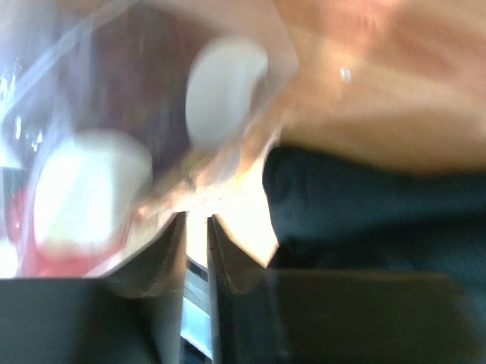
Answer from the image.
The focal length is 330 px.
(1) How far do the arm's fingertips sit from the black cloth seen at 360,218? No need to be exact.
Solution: 3 inches.
